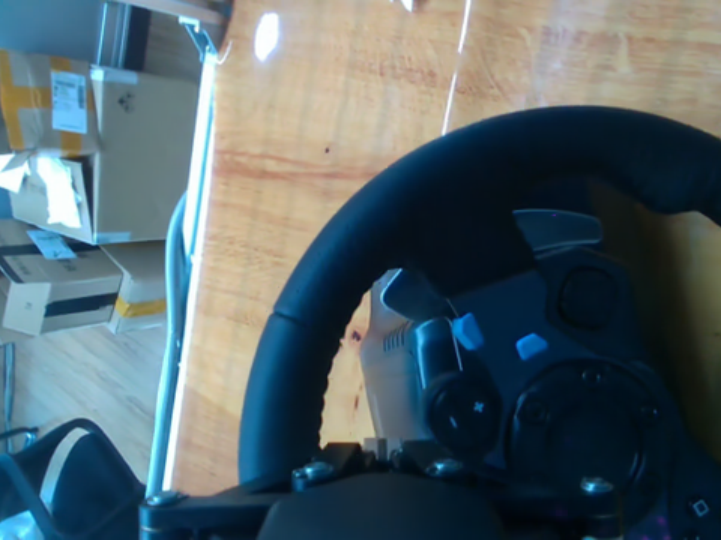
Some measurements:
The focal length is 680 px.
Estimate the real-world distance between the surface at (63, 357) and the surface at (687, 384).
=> approx. 226.5 centimeters
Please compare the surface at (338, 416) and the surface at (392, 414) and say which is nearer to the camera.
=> the surface at (392, 414)
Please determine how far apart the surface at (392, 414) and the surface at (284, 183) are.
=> approx. 27.1 centimeters
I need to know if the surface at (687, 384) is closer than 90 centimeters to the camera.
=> yes
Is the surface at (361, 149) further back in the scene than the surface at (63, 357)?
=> no
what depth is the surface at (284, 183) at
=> approx. 58.6 centimeters
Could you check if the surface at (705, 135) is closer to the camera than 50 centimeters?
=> yes
